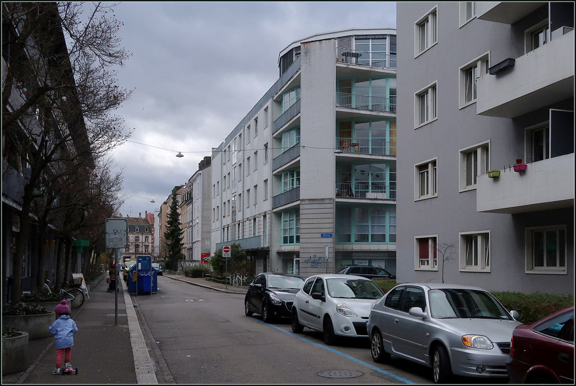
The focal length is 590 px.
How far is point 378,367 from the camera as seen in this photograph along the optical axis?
33.6ft

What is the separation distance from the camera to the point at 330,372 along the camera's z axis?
9641 mm

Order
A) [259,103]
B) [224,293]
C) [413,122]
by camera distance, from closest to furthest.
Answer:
[413,122]
[224,293]
[259,103]

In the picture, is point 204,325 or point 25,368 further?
point 204,325

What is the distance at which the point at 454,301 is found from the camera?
9.61 m

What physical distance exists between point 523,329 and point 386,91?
34.0 meters

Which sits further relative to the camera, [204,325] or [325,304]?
[204,325]

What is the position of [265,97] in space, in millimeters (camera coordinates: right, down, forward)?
(-1931, -8089, 49938)

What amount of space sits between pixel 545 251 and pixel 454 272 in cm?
440

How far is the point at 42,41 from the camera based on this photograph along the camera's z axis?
462 inches

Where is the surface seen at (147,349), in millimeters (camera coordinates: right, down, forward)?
(-2874, 3213, 12070)

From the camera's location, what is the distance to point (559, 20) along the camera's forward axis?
15.8 m

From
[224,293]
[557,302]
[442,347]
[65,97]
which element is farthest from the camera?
[224,293]

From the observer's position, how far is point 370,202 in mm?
38500

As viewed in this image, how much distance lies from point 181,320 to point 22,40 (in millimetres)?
11185

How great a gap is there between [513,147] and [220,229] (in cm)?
5133

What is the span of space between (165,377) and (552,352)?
5.96 metres

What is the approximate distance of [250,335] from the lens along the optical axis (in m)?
14.8

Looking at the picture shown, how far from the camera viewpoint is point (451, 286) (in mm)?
9969

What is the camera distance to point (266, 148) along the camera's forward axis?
1898 inches

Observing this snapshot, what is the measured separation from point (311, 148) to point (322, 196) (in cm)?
326

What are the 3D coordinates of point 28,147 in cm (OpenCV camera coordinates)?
(-744, -131, 1691)

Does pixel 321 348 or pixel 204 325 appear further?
pixel 204 325
